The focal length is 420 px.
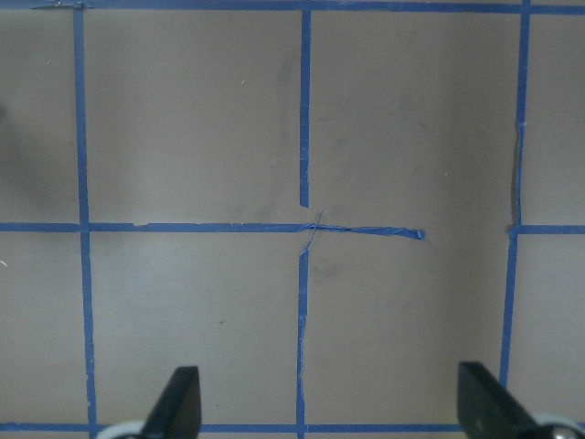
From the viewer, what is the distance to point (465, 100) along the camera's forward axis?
18.34 inches

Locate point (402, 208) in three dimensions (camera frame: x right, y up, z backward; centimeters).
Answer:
(12.2, 1.5, -47.7)

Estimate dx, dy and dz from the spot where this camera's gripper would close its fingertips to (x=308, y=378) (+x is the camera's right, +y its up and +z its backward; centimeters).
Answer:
(0.5, -12.5, -33.5)

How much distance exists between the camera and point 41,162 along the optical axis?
46.6 centimetres

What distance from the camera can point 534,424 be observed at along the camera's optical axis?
11.1 cm

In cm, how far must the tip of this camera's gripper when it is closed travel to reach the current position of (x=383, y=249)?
33.4

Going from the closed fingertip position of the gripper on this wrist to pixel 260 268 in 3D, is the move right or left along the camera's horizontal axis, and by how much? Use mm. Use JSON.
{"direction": "left", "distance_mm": 50}

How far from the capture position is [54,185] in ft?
1.54

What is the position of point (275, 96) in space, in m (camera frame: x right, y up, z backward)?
(-0.020, 0.136, -0.463)

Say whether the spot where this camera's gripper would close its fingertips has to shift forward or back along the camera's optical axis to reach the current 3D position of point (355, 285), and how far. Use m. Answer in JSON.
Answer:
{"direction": "forward", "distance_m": 0.325}

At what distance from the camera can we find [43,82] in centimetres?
45.8

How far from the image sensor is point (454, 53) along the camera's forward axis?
46.1 centimetres

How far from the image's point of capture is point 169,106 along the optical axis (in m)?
0.46

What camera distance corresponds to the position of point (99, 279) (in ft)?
1.57

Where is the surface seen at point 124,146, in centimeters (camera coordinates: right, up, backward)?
(-18.5, 8.2, -46.6)

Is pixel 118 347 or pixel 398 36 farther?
pixel 118 347

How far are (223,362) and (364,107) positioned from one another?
0.33 meters

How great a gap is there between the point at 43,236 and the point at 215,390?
0.26m

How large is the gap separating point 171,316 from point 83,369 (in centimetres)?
12.1

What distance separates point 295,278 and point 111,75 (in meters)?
0.30

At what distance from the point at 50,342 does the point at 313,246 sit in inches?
12.63

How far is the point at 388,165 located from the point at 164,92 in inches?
10.14

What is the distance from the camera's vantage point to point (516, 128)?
1.540 ft

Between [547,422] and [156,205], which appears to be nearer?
[156,205]
